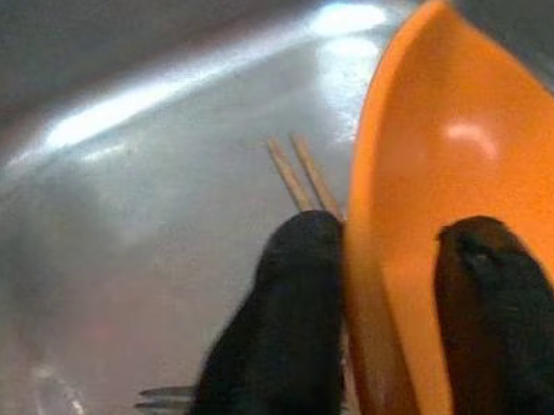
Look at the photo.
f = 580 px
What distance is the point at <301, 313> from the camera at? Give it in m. 0.070 metres
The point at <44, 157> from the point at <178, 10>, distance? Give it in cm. 10.1 centimetres
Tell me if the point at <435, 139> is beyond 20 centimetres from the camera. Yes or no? No
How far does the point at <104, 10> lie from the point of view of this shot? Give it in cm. 29.0 centimetres
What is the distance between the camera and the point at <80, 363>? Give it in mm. 248 millimetres
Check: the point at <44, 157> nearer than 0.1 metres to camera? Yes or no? No
